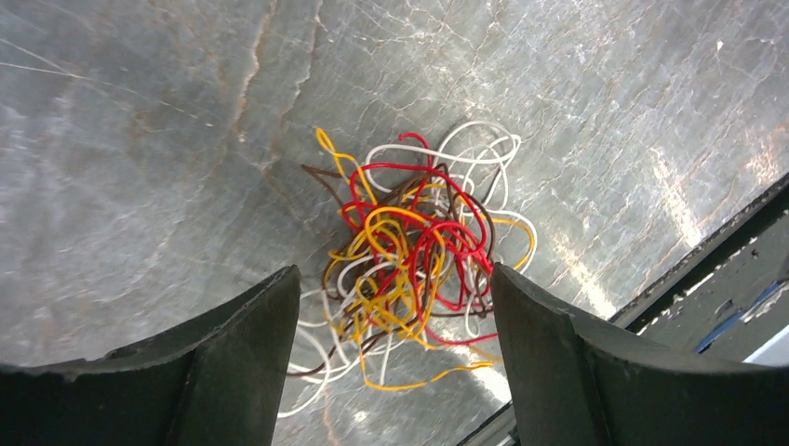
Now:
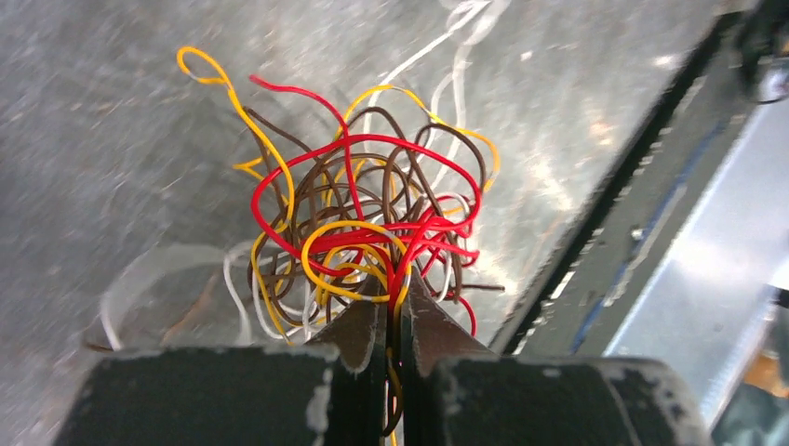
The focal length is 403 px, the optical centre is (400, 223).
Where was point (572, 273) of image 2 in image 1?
[712, 275]
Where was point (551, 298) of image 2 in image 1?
[684, 294]
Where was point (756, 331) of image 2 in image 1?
out of view
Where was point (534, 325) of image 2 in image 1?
[660, 315]
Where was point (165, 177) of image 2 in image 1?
[404, 102]
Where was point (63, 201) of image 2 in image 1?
[340, 105]
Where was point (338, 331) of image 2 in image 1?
on the gripper
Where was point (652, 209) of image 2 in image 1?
out of view
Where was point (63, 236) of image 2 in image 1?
[333, 131]
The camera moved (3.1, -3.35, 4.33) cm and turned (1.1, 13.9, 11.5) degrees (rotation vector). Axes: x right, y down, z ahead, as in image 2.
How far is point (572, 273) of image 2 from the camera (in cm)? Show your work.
Same point in image 1: (712, 275)
Lens distortion: small
Corrected for the turn = (712, 275) rotated by (-1.1, -13.9, -11.5) degrees = (583, 229)
Parallax in y = 229 − 273 = -44 px
Pixels from centre = 229 − 223 = 6 px
Depth = (focal length × move down − pixels from centre × move ahead) / parallax = (403 × (-3.35) − 6 × 4.33) / (-44) = (-1350.05 − 25.98) / (-44) = -1376.03 / (-44) = 31.3 cm
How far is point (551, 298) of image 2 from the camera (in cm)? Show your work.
Same point in image 1: (684, 294)
Lens distortion: small
Corrected for the turn = (684, 294) rotated by (-1.1, -13.9, -11.5) degrees = (565, 251)
Parallax in y = 251 − 298 = -47 px
Pixels from centre = 251 − 223 = 28 px
Depth = (focal length × move down − pixels from centre × move ahead) / parallax = (403 × (-3.35) − 28 × 4.33) / (-47) = (-1350.05 − 121.24) / (-47) = -1471.29 / (-47) = 31.3 cm
